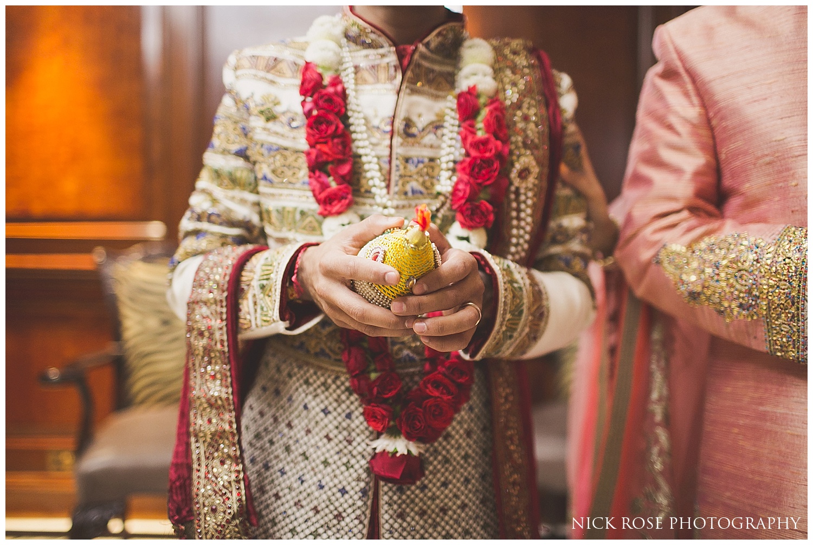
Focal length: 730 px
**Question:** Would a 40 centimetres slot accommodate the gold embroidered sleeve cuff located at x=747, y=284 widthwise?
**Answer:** Yes.

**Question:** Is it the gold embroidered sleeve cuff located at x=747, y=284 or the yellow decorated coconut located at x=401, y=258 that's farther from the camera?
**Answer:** The gold embroidered sleeve cuff is further away.

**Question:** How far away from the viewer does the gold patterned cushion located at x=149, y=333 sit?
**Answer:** Approximately 185.9 centimetres.

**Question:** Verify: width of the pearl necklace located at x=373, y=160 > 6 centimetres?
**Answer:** Yes.

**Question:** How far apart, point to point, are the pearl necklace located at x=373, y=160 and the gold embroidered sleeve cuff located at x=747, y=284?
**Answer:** Close to 52.6 centimetres.

